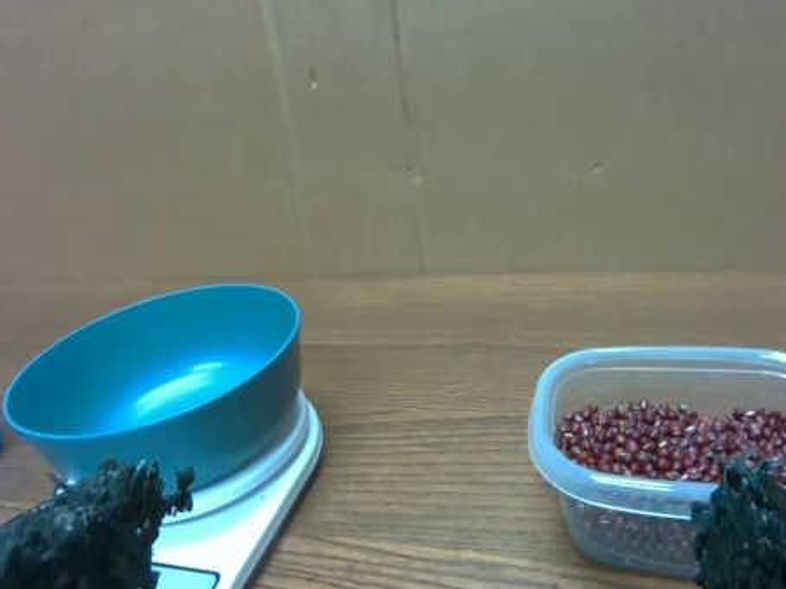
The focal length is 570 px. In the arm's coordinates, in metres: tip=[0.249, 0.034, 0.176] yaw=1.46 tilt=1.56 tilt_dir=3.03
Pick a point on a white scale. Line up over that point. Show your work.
White scale: pixel (213, 542)
Spot straight below the gripper: below the image
Offset right in the image ≈ -0.141 m
Offset up in the image ≈ 0.144 m
Image right, in the arm's axes = (cos(yaw), sin(yaw)) = (cos(1.46), sin(1.46)) = (0.111, 0.994)
Image up, in the arm's axes = (-sin(yaw), cos(yaw)) = (-0.994, 0.111)
Move = offset right · image right + offset up · image up = -0.141 · (0.111, 0.994) + 0.144 · (-0.994, 0.111) = (-0.159, -0.124) m
Target = tip + move = (0.249, 0.034) + (-0.159, -0.124) = (0.090, -0.090) m
Length of the move = √((-0.159)² + (-0.124)²) = 0.202 m
Lined up to begin with (within 0.02 m)? 0.202 ≥ 0.02, so no
